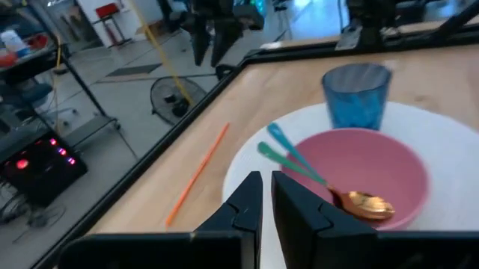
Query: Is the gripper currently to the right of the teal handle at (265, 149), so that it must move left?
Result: No
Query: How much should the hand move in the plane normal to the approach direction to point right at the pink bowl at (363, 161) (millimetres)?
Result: 143 millimetres to the right, 78 millimetres down
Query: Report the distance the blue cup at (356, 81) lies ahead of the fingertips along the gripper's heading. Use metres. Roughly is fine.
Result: About 0.27 metres
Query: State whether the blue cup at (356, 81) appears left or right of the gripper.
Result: Right
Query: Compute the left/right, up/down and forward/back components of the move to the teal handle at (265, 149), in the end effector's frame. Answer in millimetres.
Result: 18 millimetres to the right, 60 millimetres down, 176 millimetres forward
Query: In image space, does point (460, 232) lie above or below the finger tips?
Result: Below
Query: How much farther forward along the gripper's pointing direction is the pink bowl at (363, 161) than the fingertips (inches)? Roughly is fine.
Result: About 7 inches
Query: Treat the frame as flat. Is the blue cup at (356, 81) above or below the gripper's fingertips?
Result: Above
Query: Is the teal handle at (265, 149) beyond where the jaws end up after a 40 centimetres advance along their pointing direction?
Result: No
